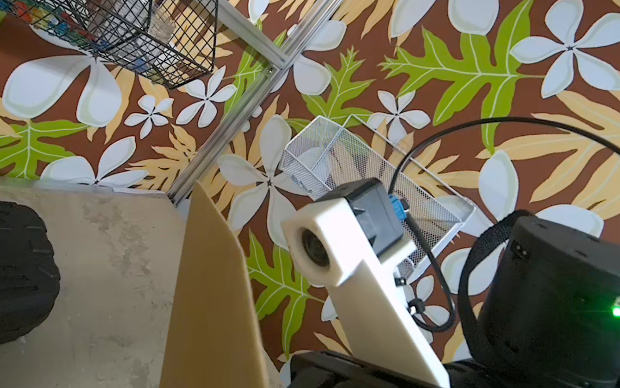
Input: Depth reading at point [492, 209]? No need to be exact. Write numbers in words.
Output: Twenty-six inches.
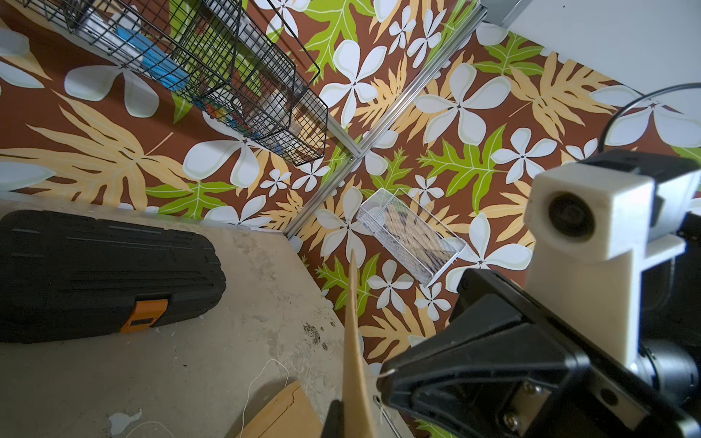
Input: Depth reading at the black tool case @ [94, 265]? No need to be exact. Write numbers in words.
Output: Eleven inches.
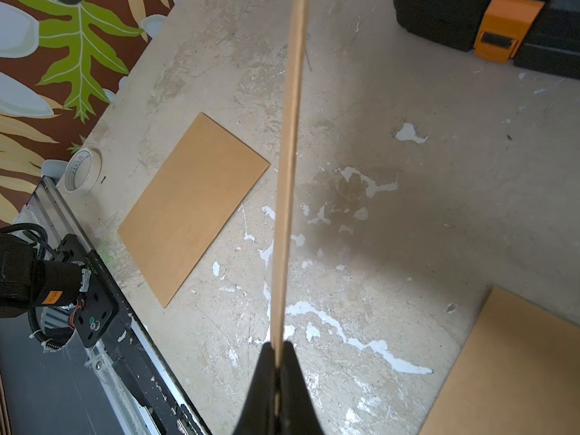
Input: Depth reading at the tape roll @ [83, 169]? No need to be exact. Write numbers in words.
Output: Nineteen inches.
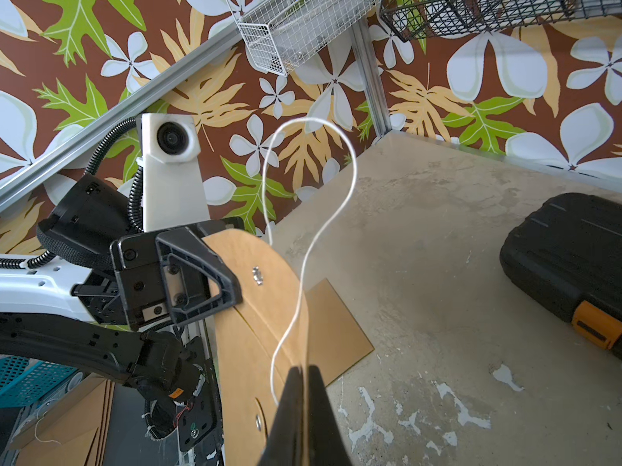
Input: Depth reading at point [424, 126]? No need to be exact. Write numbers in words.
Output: Twenty-nine inches.
